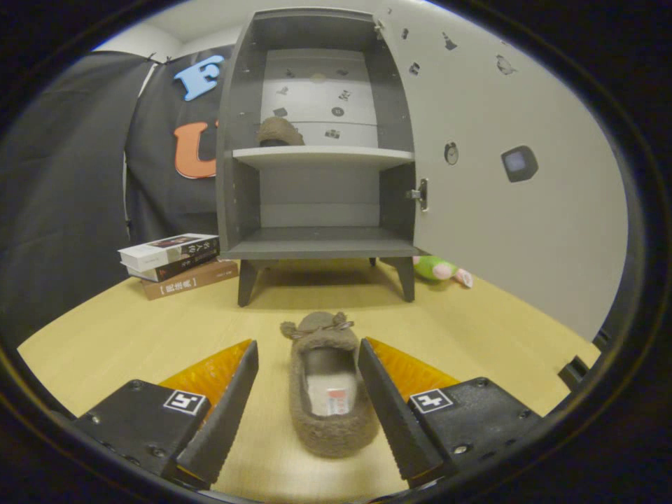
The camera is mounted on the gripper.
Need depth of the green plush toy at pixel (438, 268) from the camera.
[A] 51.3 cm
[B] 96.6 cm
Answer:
[A]
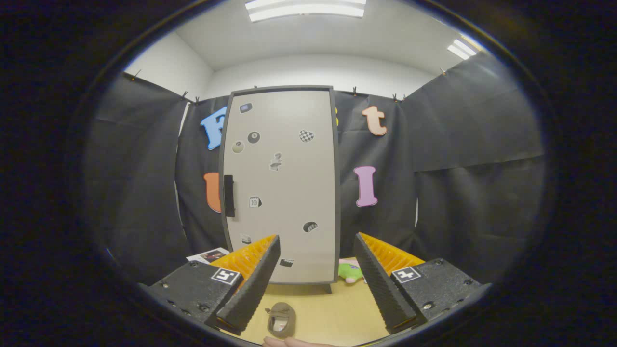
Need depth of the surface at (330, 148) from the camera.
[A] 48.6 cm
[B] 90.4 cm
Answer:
[A]
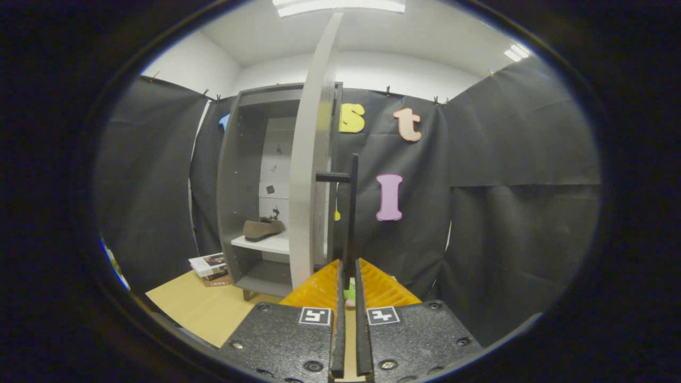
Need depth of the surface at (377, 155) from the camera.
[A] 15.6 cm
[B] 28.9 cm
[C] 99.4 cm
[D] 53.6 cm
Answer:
[C]
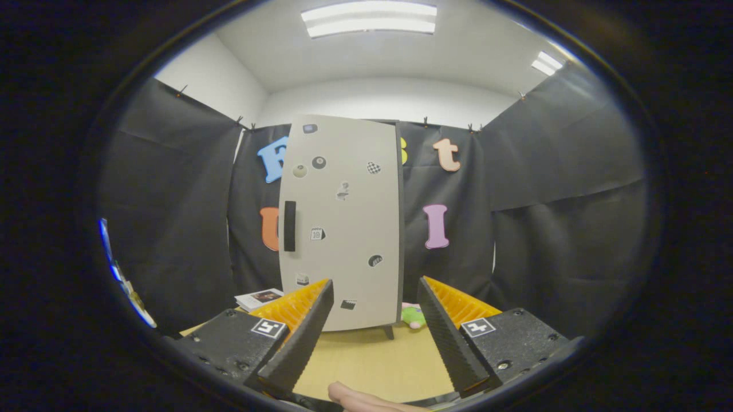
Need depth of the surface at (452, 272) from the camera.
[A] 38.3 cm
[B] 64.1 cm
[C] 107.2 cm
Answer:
[C]
